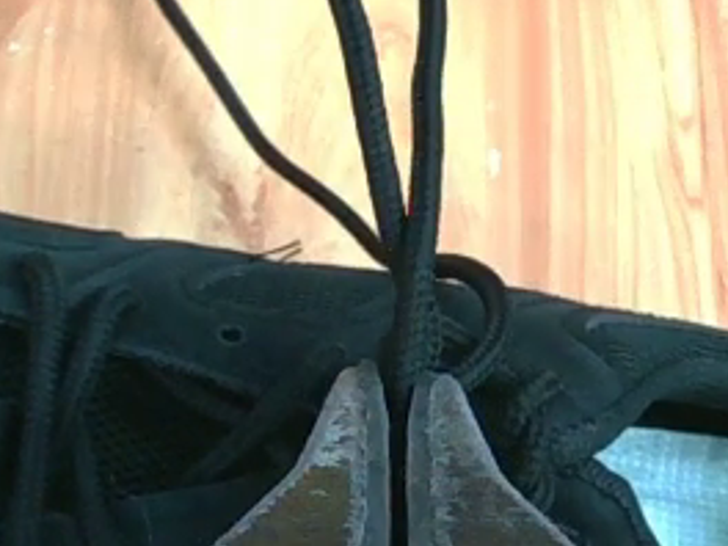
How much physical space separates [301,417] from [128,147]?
0.122 metres

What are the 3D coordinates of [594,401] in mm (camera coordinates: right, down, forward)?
(32, 18, 164)

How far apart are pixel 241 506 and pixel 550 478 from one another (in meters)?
0.044

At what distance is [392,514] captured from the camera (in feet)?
0.341

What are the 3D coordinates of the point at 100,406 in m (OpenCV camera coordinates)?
(-0.037, 0.019, 0.171)

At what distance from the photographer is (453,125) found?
30.5cm

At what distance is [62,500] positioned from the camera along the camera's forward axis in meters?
0.166

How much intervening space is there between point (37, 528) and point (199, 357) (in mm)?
31

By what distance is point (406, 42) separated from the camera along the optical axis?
0.308 meters

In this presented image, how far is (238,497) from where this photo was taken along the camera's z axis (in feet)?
0.552

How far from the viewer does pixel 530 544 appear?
0.092 metres

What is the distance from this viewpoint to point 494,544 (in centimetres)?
9.2

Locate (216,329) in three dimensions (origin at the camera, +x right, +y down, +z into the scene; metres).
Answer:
(-0.021, 0.008, 0.171)

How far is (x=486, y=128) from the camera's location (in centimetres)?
30.9

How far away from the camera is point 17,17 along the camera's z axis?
268 mm

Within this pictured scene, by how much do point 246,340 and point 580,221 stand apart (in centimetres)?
16.0
